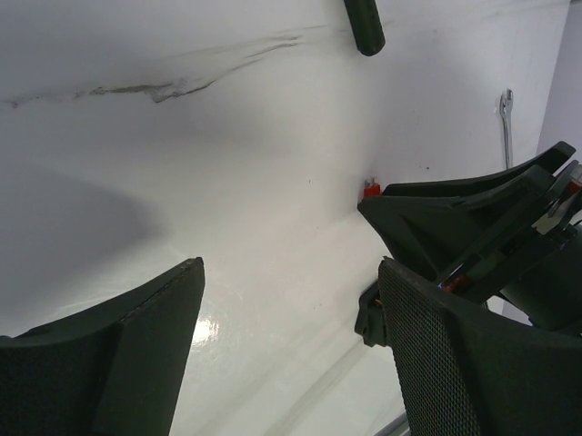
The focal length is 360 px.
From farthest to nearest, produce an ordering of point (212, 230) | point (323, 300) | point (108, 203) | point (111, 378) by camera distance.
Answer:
point (323, 300) → point (212, 230) → point (108, 203) → point (111, 378)

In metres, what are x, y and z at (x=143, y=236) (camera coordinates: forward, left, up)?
(0.158, 0.066, -0.008)

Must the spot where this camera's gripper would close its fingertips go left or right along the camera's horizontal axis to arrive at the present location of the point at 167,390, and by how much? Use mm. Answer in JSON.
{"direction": "left", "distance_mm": 32}

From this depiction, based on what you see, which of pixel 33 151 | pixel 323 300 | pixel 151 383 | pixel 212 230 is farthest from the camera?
pixel 323 300

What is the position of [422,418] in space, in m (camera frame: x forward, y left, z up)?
(0.100, -0.037, -0.056)

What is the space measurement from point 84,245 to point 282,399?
6.87 inches

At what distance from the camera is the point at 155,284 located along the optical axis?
0.11 meters

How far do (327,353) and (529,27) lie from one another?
0.53 m

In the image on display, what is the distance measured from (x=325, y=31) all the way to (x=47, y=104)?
0.16 metres

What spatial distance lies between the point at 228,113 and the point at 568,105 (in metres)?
0.71

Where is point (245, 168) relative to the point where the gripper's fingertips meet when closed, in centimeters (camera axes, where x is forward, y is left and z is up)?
(4.1, 1.8, 4.5)

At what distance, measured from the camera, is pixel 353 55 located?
0.772 feet

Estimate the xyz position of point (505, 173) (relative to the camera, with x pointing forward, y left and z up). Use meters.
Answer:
(0.222, -0.134, 0.029)

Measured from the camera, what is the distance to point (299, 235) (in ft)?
0.75

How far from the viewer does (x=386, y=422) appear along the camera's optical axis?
0.39 m

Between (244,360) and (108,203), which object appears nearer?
(108,203)

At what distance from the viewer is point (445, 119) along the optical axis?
13.84 inches

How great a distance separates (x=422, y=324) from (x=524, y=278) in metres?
0.13

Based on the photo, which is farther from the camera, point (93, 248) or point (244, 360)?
point (244, 360)

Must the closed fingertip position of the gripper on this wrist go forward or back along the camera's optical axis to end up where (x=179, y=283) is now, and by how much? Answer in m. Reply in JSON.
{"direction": "back", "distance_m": 0.030}

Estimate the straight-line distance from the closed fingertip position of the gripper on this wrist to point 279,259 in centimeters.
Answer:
7.1

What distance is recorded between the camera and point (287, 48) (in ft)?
0.64

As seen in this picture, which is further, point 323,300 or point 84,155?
point 323,300

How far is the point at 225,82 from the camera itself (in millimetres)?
172

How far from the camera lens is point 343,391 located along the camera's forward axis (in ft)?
1.00

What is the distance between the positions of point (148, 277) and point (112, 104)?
0.08 meters

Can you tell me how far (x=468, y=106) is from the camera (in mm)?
389
